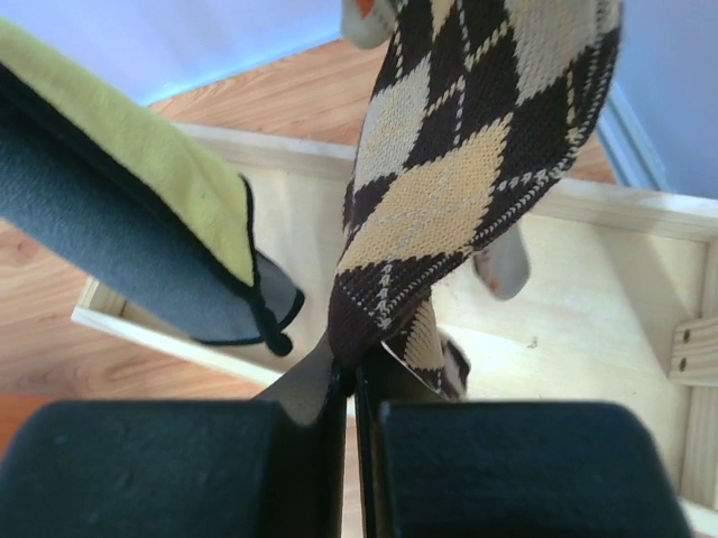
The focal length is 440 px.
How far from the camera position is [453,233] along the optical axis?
0.266ft

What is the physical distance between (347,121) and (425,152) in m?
0.427

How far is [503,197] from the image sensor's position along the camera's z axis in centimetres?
7.5

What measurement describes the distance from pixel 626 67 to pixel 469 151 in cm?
50.1

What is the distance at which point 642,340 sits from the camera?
0.357m

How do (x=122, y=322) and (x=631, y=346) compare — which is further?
(x=122, y=322)

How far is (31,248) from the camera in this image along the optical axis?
54.4 cm

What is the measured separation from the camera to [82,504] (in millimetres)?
29

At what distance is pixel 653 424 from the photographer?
33.8 cm

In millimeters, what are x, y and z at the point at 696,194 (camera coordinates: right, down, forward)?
(325, -69, 407)

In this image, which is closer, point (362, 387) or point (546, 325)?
point (362, 387)

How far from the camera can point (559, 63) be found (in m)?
0.070

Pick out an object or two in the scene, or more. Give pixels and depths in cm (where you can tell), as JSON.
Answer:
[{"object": "brown-and-tan argyle sock", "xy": [471, 168], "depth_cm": 8.1}, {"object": "black-and-yellow sock", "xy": [146, 213]}]

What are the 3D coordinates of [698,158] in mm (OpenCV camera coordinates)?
(317, -100, 395)

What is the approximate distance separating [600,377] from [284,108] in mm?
437

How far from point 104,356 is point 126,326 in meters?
0.087

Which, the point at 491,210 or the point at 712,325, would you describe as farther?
the point at 712,325

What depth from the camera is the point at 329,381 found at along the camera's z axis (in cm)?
8.8
